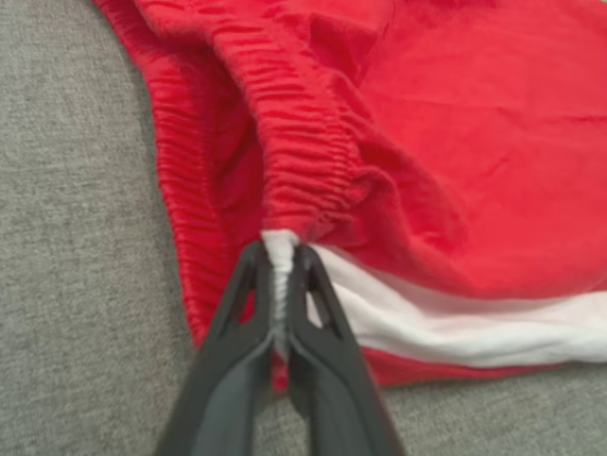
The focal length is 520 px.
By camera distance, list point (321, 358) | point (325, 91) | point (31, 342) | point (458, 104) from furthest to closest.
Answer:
point (458, 104) > point (325, 91) > point (31, 342) > point (321, 358)

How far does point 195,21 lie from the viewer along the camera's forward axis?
5.59 inches

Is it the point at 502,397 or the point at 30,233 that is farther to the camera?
the point at 502,397

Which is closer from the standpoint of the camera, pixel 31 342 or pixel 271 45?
pixel 31 342

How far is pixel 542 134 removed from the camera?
0.653 ft

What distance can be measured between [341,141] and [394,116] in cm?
6.1

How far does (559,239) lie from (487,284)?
0.142 ft

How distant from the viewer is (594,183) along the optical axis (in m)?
0.196

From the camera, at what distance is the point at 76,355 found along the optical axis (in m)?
0.108

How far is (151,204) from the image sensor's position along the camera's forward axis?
0.434 ft

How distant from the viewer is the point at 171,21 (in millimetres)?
144

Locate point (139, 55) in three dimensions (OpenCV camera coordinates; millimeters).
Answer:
(-49, -51, 150)

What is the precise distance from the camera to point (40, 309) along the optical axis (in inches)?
4.33

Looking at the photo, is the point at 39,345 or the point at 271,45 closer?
the point at 39,345

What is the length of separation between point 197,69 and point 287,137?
0.158 ft

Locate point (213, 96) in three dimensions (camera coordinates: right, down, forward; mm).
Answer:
(-26, -38, 146)

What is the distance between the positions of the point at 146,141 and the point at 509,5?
0.179 meters

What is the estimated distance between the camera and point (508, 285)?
0.150m

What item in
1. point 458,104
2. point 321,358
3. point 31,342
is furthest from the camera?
point 458,104

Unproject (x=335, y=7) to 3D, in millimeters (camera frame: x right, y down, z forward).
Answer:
(10, -67, 158)

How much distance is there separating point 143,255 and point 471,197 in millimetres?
105

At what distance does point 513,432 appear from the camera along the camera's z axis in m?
0.138

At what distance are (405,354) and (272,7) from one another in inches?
4.12
